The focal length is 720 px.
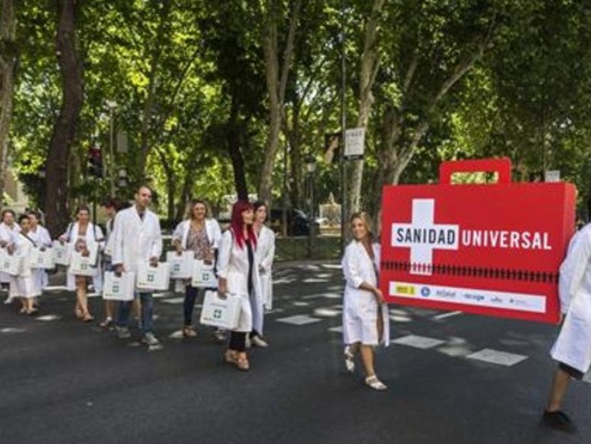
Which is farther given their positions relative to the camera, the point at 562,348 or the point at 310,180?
the point at 310,180

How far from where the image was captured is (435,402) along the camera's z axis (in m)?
5.98

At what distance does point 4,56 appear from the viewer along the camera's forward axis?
58.9 feet

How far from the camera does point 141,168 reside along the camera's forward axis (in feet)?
98.6

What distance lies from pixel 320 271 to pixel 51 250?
8.82 meters

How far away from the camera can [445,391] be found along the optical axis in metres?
6.37

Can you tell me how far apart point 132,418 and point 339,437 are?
1638mm

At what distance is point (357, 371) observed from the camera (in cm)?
713

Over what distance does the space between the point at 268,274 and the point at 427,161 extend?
3279 centimetres

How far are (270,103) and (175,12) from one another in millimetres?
8662

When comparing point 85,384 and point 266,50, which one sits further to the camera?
point 266,50

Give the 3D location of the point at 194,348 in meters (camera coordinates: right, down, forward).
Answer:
(-1.16, 1.45, 8.32)

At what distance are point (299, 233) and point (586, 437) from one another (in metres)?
35.0

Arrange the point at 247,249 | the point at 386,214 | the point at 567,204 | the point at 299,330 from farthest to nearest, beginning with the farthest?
the point at 299,330, the point at 247,249, the point at 386,214, the point at 567,204

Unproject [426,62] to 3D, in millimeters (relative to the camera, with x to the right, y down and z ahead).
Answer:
(5004, -6072, 27344)

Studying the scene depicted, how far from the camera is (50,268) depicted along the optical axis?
11.7 m

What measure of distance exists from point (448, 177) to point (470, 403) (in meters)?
1.93

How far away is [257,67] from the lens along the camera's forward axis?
26.4 metres

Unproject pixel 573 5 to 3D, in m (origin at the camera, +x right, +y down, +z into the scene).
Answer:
(8.75, -6.80, 22.30)

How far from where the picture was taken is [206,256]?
951 cm

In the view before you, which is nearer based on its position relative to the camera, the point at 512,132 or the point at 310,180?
the point at 310,180

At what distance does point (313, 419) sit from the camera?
5.51 metres

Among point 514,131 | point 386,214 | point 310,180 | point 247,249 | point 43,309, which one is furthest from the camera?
point 514,131
